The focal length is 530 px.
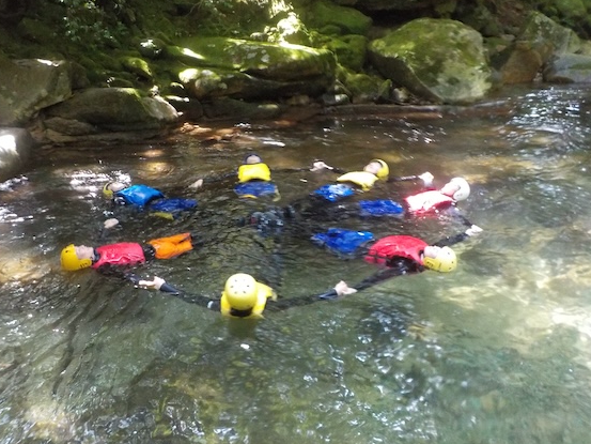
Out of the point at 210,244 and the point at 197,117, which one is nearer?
the point at 210,244

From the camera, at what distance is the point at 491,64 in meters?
12.0

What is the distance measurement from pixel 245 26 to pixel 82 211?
6.80 m

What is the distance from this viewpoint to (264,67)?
9059mm

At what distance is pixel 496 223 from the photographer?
5.50 m

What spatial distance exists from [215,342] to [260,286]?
23.8 inches

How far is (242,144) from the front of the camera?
8089mm

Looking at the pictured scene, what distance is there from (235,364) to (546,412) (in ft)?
6.37

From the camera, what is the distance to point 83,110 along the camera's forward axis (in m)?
7.78

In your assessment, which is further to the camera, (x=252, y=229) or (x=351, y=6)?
(x=351, y=6)

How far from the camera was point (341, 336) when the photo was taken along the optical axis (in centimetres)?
382

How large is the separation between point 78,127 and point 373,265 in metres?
5.36

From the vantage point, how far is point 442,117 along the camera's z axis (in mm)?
9703

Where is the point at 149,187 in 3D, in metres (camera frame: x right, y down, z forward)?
(-1.69, -0.39, 6.04)

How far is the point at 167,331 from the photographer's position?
389 cm

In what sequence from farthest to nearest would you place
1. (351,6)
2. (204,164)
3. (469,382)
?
(351,6) → (204,164) → (469,382)

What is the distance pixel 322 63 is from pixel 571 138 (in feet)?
14.1

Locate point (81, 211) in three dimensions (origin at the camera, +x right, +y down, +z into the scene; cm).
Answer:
(-238, -12, 583)

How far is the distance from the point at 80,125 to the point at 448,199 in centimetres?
543

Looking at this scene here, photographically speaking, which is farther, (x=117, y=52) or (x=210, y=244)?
(x=117, y=52)

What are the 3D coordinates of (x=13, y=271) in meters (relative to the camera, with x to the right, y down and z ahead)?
(-2.49, 0.43, 4.61)

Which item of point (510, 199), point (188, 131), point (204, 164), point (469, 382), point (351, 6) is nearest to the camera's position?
point (469, 382)

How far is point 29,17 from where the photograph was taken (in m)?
8.91
